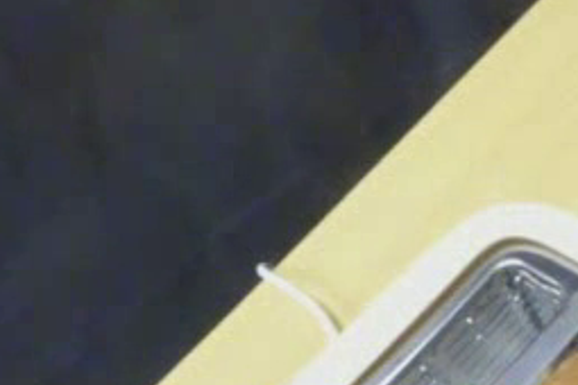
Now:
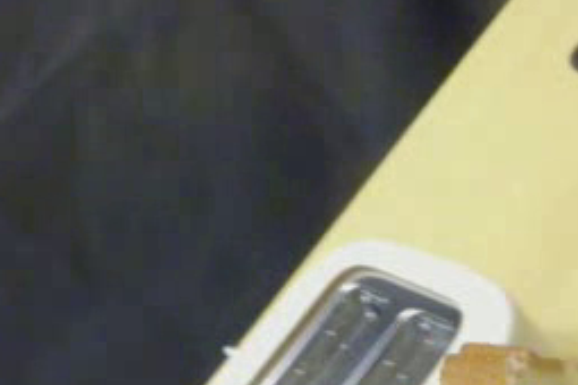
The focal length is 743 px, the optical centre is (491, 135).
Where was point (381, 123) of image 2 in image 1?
[450, 21]
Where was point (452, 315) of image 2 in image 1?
out of view
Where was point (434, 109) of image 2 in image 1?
[534, 20]
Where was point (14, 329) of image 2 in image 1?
[3, 212]
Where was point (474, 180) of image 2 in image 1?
out of view
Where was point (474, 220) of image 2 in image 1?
out of view
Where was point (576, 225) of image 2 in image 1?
out of view
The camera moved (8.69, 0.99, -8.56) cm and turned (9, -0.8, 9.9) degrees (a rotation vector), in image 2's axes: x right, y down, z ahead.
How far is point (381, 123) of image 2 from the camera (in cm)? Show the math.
Match in image 1: (450, 21)
Lens distortion: too large to triangulate
Estimated depth ≈ 90.1 cm
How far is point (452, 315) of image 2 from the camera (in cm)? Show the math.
Match in image 1: out of view, so can't triangulate
Estimated depth ≈ 28.3 cm
